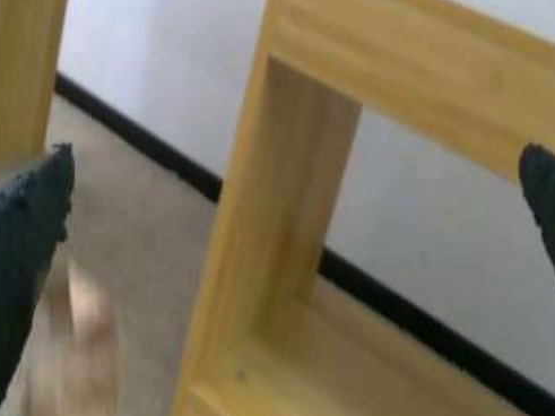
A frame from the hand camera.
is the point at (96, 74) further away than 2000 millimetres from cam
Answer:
no
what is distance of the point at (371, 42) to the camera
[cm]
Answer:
That's 47.4 centimetres.
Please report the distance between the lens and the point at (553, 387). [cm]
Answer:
The camera is 107.7 centimetres from the point at (553, 387).
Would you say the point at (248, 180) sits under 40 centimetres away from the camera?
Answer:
no
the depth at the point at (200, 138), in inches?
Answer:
It's roughly 50.9 inches from the lens.
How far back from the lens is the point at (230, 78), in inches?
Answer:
49.0 inches, roughly.
